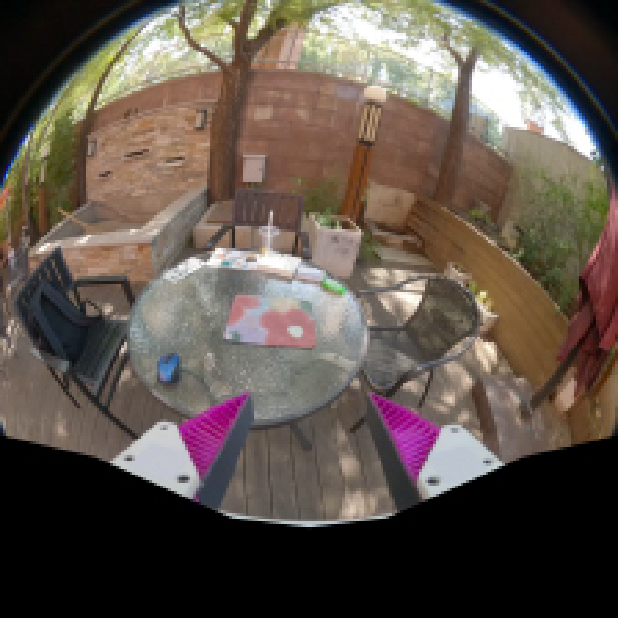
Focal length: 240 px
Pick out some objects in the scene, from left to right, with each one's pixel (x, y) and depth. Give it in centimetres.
1. blue computer mouse: [169, 365]; 50.1 cm
2. paper: [188, 266]; 87.6 cm
3. paper: [222, 257]; 95.1 cm
4. floral mouse pad: [252, 321]; 70.6 cm
5. black metal chair: [252, 208]; 151.8 cm
6. clear plastic cup: [266, 233]; 96.7 cm
7. green object: [326, 282]; 90.4 cm
8. white planter pot: [332, 249]; 217.4 cm
9. wooden lamp post: [354, 205]; 246.2 cm
10. black metal chair: [445, 324]; 108.6 cm
11. white planter pot: [451, 271]; 246.5 cm
12. white planter pot: [486, 318]; 199.0 cm

